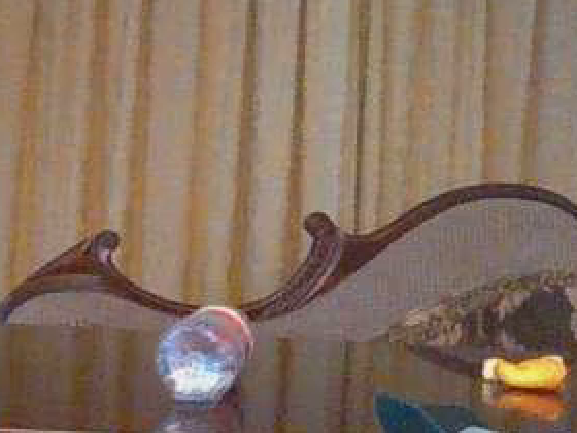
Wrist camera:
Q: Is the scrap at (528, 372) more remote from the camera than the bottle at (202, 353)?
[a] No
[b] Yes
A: b
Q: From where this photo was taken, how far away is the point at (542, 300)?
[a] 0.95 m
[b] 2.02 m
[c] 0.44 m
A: b
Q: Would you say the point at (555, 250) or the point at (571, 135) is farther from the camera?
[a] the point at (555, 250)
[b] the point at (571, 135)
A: b
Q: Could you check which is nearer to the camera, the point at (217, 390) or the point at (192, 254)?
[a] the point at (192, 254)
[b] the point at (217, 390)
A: b
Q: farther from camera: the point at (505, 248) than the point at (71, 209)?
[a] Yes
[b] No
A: b
